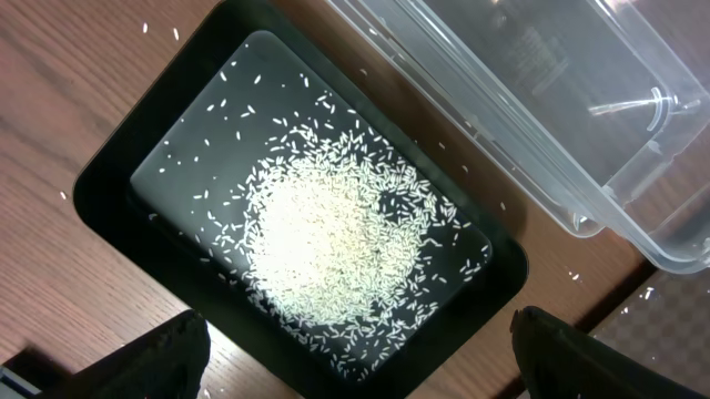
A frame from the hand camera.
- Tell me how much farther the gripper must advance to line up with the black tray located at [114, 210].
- Around 16.0 centimetres
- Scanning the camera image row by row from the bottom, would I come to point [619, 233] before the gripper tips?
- No
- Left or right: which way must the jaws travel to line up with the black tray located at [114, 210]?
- Left
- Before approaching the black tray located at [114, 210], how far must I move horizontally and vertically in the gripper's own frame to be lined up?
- Left 17.7 centimetres, down 4.9 centimetres
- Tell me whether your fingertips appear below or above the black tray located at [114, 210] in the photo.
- Below
